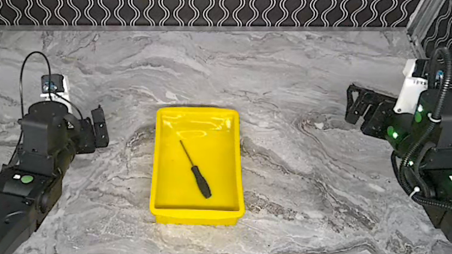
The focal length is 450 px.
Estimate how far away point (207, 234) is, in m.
0.88
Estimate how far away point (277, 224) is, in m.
0.89
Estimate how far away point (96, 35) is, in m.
1.21
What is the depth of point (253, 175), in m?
0.96
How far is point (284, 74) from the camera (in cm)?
113.5
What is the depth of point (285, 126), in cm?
103.9
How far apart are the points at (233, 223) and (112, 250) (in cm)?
24.2
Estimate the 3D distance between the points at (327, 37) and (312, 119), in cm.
27.7
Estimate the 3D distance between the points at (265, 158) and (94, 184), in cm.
37.4
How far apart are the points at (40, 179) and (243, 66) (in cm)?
66.5
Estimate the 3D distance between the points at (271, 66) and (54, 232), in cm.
64.8
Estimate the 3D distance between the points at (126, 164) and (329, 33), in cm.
65.6
